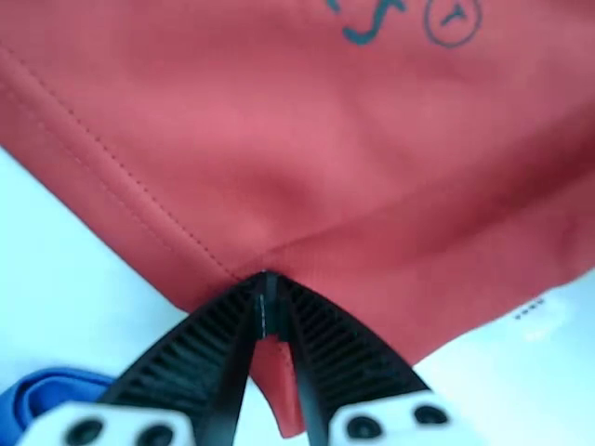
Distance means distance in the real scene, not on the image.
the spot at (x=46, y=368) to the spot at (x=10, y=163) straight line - 0.069m
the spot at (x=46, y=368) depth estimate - 0.137m
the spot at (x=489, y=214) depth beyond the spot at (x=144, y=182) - 0.032m
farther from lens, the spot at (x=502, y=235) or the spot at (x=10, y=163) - The spot at (x=502, y=235)
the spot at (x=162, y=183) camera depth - 0.115m
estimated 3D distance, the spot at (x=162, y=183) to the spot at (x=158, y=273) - 0.028m
